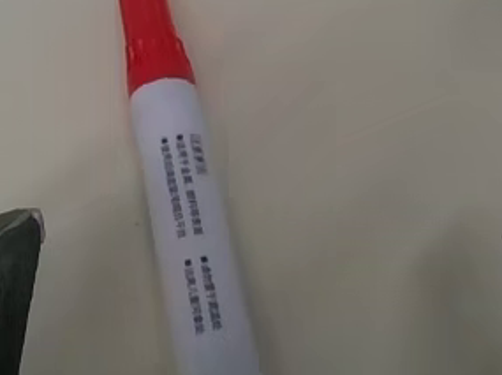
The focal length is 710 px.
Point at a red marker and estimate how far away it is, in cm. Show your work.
Position in the image: (191, 254)
Endpoints: (163, 284), (237, 269)
Apparent span = sqrt((237 - 163)^2 + (284 - 269)^2) = 76 px
True span: about 1.3 cm
Depth = focal length * true span / apparent span = 710 * 1.3 / 76 = 12.1 cm
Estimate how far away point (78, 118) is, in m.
0.149
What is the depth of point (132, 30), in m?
0.145
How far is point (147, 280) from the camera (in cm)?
13.3
